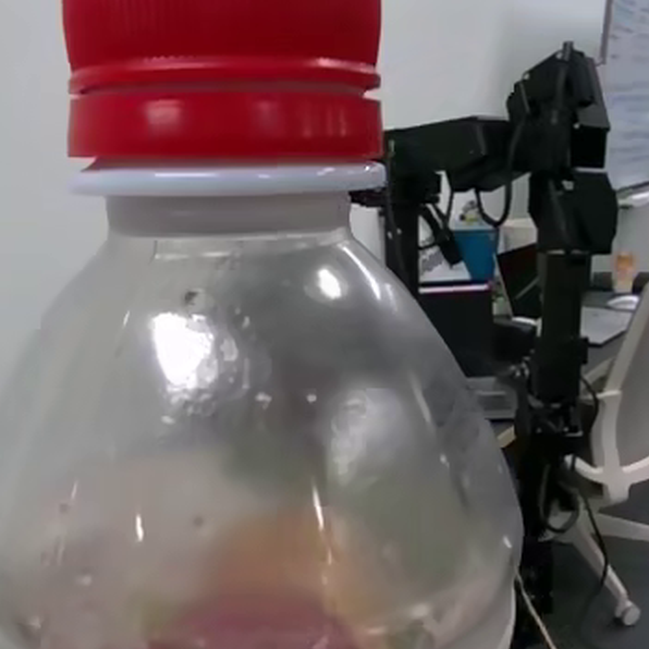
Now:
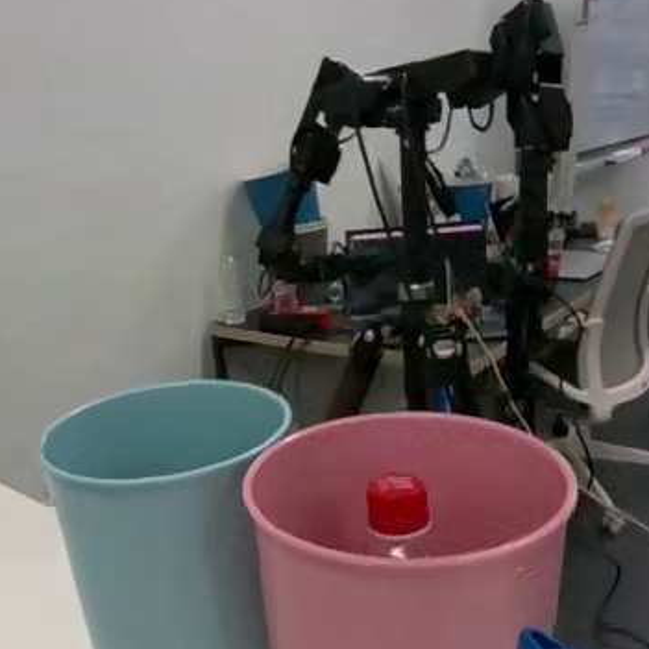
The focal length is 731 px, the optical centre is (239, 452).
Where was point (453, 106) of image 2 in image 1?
[456, 188]
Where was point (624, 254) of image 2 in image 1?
[647, 319]
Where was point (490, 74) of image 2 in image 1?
[507, 151]
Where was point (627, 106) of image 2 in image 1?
[645, 148]
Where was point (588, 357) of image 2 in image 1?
[604, 432]
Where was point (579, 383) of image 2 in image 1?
[593, 460]
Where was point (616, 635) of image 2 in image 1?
out of view
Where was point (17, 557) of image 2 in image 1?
out of view
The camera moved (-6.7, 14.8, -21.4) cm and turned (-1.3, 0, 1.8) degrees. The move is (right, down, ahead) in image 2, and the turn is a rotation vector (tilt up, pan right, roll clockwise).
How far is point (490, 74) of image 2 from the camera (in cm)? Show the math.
Match in image 1: (507, 151)
Lens distortion: too large to triangulate
Depth by eye ≈ 75.6 cm
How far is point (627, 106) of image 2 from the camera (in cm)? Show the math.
Match in image 1: (645, 148)
Lens distortion: too large to triangulate
Depth by eye ≈ 329.9 cm
